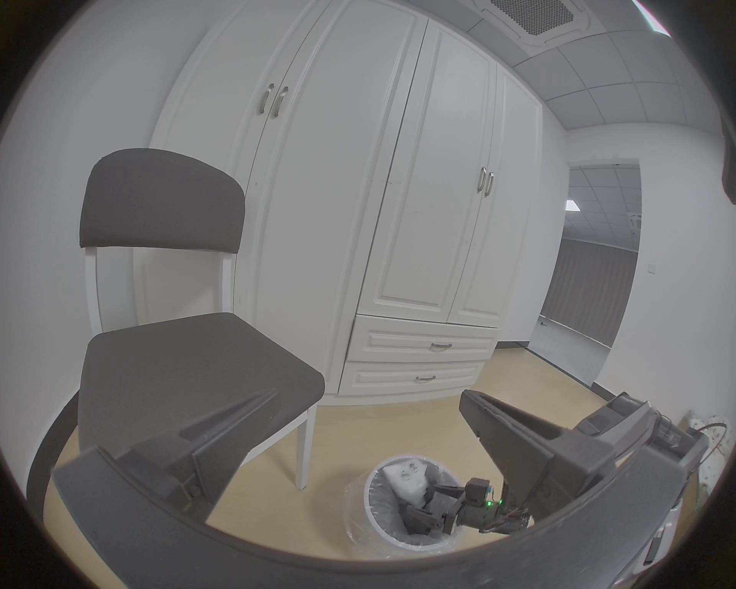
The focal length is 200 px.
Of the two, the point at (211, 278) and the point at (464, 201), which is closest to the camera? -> The point at (211, 278)
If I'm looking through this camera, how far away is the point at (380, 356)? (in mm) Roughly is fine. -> 746mm
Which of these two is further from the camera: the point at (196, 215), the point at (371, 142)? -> The point at (371, 142)
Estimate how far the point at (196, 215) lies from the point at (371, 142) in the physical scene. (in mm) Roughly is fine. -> 523mm
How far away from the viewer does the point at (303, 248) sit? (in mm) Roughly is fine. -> 566mm
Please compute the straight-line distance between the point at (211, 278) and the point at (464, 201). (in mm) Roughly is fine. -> 904mm
